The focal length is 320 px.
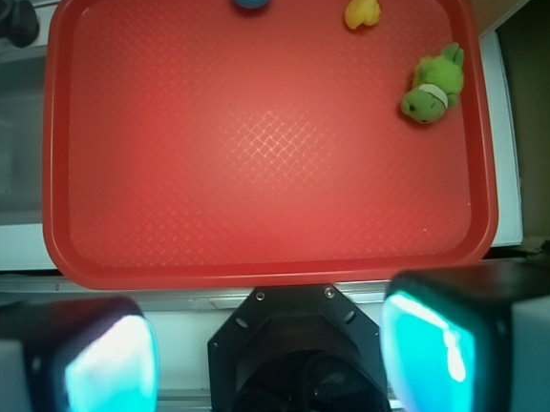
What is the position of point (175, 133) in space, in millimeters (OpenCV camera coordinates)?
(-92, -68, 290)

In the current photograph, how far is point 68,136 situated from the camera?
28.5 cm

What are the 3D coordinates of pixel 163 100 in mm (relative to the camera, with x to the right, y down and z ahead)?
(-104, -99, 291)

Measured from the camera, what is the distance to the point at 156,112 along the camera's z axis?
0.290m

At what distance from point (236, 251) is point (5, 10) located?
31.5 centimetres

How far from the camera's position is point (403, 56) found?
300 mm

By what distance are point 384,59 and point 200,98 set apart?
0.593 feet

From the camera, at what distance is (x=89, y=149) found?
0.937ft

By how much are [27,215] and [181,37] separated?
225mm

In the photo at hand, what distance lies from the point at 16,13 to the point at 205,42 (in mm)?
186

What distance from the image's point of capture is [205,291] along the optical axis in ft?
0.925

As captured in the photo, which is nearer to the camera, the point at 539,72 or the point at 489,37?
the point at 539,72

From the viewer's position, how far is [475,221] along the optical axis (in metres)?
0.289

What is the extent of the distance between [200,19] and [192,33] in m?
0.017

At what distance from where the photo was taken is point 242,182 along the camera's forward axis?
28.9 cm

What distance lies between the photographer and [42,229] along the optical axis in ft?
0.874

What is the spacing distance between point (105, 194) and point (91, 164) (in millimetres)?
31

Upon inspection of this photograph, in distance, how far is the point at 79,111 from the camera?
288 mm

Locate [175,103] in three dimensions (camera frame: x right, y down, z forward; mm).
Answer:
(-93, -96, 291)
